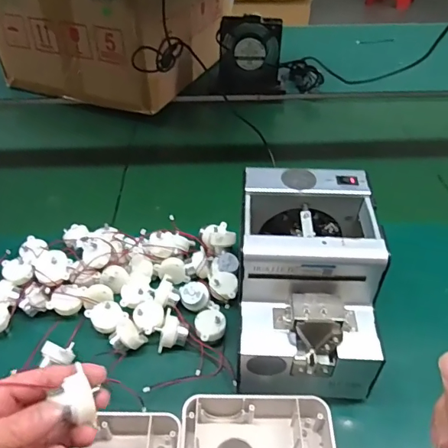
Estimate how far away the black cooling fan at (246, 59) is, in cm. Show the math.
Opposite edges: (249, 14), (249, 94)
Real size ≈ 16.0 cm
Apparent size = 94 − 14 = 80 px
Focal length ≈ 440 px
Depth = focal length × real size / apparent size = 440 × 16.0 / 80 = 88.0 cm
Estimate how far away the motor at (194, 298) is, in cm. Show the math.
Opposite edges: (179, 296), (210, 296)
Real size ≈ 3.4 cm
Apparent size = 210 − 179 = 31 px
Depth = focal length × real size / apparent size = 440 × 3.4 / 31 = 48.3 cm
